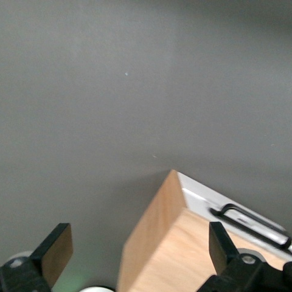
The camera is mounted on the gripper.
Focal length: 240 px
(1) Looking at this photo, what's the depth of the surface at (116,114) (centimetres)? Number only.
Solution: 56.6
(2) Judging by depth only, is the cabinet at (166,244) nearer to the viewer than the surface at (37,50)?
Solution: yes
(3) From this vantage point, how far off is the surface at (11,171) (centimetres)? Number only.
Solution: 60.5
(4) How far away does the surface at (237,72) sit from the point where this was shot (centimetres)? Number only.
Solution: 53.9
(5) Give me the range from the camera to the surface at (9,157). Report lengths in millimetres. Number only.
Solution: 596
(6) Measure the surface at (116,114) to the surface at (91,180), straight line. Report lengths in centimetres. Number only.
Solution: 18.1
